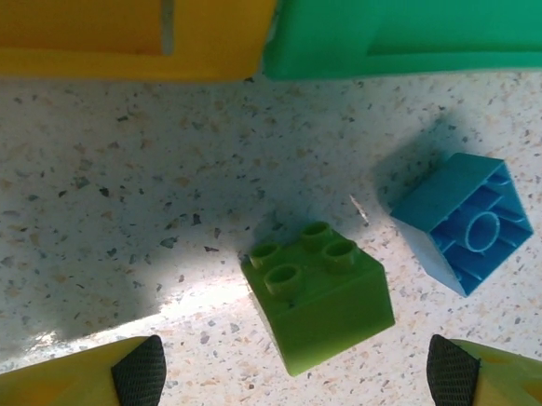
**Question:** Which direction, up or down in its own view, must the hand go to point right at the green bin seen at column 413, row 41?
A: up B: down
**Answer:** A

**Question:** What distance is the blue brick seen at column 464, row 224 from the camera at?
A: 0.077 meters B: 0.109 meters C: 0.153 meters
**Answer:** B

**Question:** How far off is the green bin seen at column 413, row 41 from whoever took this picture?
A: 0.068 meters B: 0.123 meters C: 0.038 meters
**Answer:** A

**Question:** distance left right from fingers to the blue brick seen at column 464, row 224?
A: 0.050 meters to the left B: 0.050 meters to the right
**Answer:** B

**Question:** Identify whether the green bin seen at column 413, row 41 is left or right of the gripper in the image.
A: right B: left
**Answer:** A

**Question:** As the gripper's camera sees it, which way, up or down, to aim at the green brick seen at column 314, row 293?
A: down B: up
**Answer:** B

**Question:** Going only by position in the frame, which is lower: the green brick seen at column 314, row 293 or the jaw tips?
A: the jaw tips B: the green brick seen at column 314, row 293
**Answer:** A

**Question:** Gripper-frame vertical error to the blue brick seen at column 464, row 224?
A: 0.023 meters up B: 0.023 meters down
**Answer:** A

